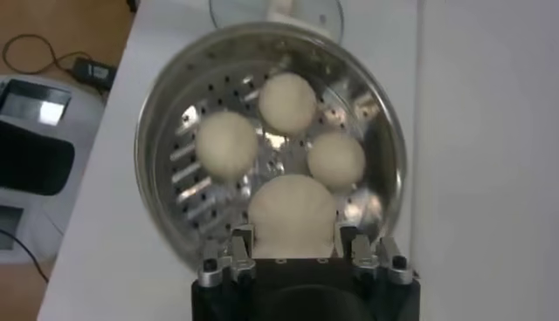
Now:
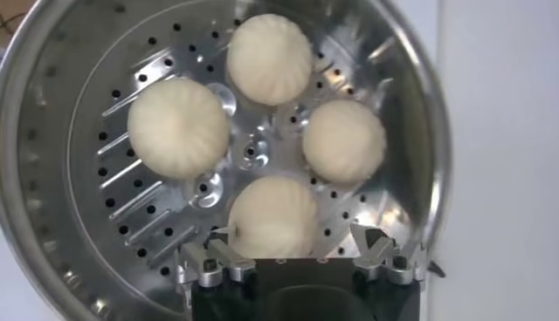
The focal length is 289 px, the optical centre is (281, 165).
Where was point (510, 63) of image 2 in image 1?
[465, 111]
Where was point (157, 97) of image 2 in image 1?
[217, 123]
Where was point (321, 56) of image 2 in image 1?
[322, 100]
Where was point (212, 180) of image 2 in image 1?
[245, 180]
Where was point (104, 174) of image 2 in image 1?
[174, 171]
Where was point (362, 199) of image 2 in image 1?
[349, 200]
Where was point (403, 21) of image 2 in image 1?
[376, 82]
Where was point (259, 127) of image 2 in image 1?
[278, 147]
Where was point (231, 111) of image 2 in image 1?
[260, 135]
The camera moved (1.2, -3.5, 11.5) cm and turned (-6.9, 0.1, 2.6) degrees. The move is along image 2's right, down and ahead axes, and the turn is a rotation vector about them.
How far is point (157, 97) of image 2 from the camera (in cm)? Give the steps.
Match in image 1: (217, 123)
Lens distortion: small
With the camera's turn undone = (217, 123) rotated by (6.9, -0.1, -2.6) degrees = (212, 90)
Shift in x = 212 − 157 = 55 px
Pixels from centre = 212 − 281 = -69 px
Depth = (focal length × move right − pixels from centre × move ahead) ÷ shift = (289 × 1.2 − (-69) × 11.5) ÷ 55 = (346.8 − (-793.5)) ÷ 55 = 1140.3 ÷ 55 = 20.7 cm
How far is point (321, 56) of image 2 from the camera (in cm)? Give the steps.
Match in image 1: (322, 100)
Lens distortion: small
With the camera's turn undone = (322, 100) rotated by (6.9, -0.1, -2.6) degrees = (319, 60)
Shift in y = 60 − 56 = 4 px, too small to triangulate
Depth ≈ 28.0 cm
